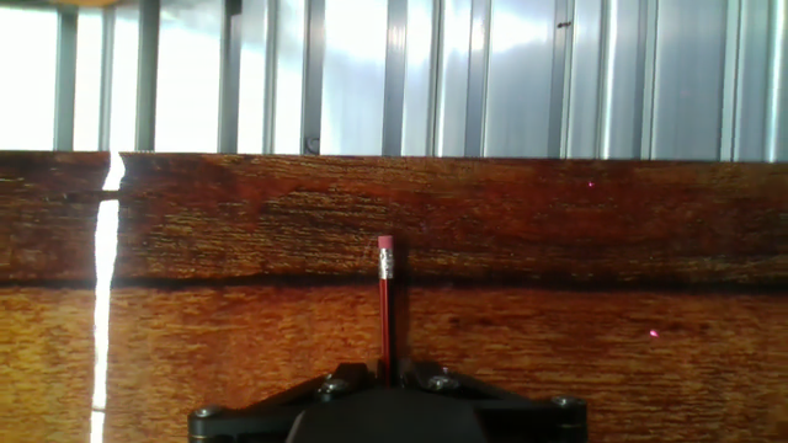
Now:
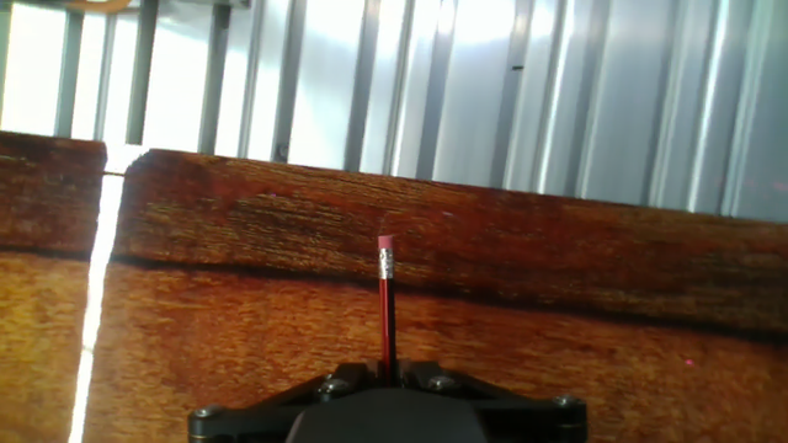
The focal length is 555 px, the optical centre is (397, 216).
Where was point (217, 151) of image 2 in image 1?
[240, 150]
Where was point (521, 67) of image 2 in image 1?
[569, 24]
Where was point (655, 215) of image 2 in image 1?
[734, 170]
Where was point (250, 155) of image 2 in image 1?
[277, 150]
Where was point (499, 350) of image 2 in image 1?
[579, 340]
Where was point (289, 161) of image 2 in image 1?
[322, 153]
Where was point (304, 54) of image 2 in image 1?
[327, 34]
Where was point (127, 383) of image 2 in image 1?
[157, 425]
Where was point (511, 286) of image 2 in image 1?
[584, 265]
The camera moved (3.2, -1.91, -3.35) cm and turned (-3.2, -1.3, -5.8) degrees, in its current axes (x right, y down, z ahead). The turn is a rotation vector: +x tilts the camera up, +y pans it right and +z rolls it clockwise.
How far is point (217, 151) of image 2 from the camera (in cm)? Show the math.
In image 1: (240, 150)
Lens distortion: small
Without the rotation = (240, 150) rotated by (3.2, 1.3, 5.8) degrees = (261, 104)
Parallax in y = 104 - 151 = -47 px
Pixels from centre = 104 - 216 = -112 px
Depth = (focal length × move down - pixels from centre × move ahead) / parallax = (555 × (-1.91) - (-112) × (-3.35)) / (-47) = (-1060.05 - 375.2) / (-47) = -1435.25 / (-47) = 30.5 cm
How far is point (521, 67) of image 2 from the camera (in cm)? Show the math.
In image 1: (569, 24)
Lens distortion: small
Without the rotation = (569, 24) rotated by (3.2, 1.3, 5.8) degrees = (607, 7)
Parallax in x = 607 - 521 = 86 px
Pixels from centre = 607 - 397 = 210 px
Depth = (focal length × move right - pixels from centre × move ahead) / parallax = (555 × 3.2 - 210 × (-3.35)) / 86 = (1776 - (-703.5)) / 86 = 2479.5 / 86 = 28.8 cm
